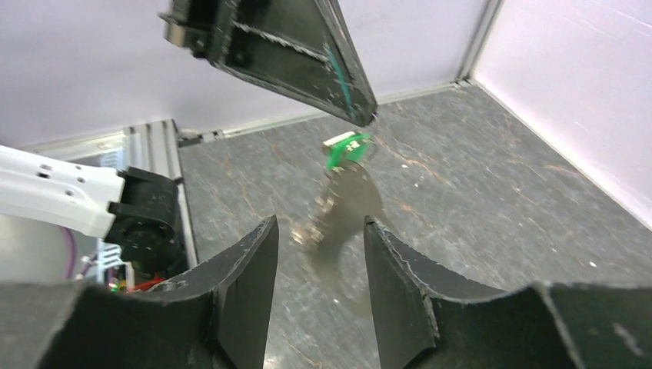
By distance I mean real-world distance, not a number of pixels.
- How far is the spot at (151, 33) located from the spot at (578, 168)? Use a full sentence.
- In the real scene, the spot at (151, 33) and the spot at (578, 168) are separated by 808 mm, point to point.
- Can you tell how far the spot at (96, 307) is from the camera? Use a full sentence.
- Along the camera's viewing axis, the spot at (96, 307) is 35 mm out.
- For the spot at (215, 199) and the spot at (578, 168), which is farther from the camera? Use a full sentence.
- Of the two, the spot at (215, 199) and the spot at (578, 168), the farther is the spot at (578, 168).
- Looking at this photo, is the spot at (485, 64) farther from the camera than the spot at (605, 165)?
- yes
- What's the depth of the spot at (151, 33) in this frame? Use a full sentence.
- The spot at (151, 33) is at a depth of 536 mm.
